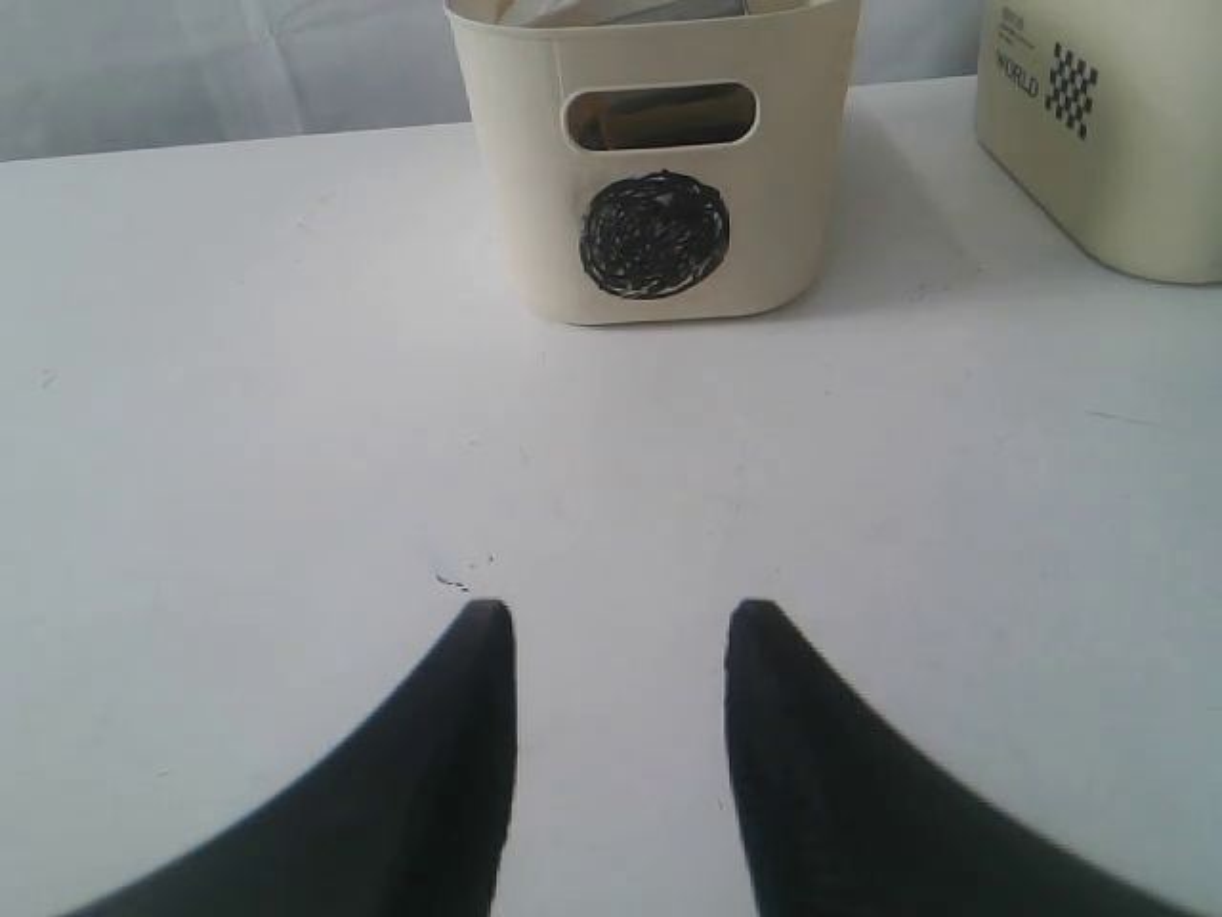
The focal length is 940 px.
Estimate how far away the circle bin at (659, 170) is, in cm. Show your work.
Physical size ≈ 14.0 cm
Edges: (485, 162), (837, 162)
Apparent size = 837 - 485 = 352 px
Depth = focal length × physical size / apparent size = 940 × 14.0 / 352 = 37.4 cm
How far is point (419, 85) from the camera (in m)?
0.682
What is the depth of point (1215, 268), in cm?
39.0
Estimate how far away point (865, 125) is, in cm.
60.6
